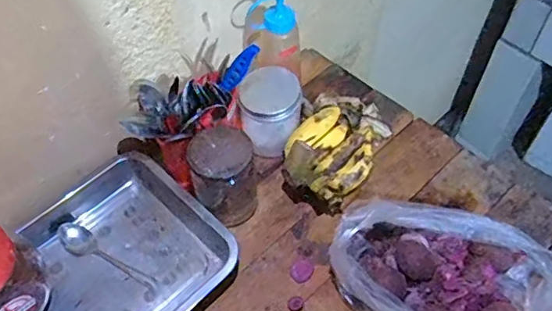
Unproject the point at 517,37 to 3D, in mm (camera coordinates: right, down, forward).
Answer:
(637, -313, 1428)

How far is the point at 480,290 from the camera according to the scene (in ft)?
2.158

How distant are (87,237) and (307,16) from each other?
0.525 m

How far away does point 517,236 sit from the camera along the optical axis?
0.670m

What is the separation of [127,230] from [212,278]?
14.7cm

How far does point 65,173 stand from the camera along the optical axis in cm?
72.5

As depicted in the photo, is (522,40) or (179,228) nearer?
(179,228)

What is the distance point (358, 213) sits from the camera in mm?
656

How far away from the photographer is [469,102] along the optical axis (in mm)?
1712

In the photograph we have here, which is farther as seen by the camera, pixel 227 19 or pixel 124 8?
pixel 227 19

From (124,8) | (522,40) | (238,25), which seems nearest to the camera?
(124,8)

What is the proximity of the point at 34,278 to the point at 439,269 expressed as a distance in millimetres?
497

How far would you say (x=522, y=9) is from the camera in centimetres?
136.1

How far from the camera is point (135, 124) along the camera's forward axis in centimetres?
67.6

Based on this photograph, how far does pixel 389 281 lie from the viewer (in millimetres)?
667

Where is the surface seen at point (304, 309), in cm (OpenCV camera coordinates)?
(3.5, 19.2, 66.3)

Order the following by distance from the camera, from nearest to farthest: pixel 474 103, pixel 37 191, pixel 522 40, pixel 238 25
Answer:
pixel 37 191
pixel 238 25
pixel 522 40
pixel 474 103

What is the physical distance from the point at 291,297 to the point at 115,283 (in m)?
0.228

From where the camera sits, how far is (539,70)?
1472 mm

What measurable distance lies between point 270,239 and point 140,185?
0.208m

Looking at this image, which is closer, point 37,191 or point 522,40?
point 37,191

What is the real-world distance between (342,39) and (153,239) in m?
0.577

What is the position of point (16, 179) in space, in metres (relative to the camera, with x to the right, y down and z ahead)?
(-0.337, 0.031, 0.675)
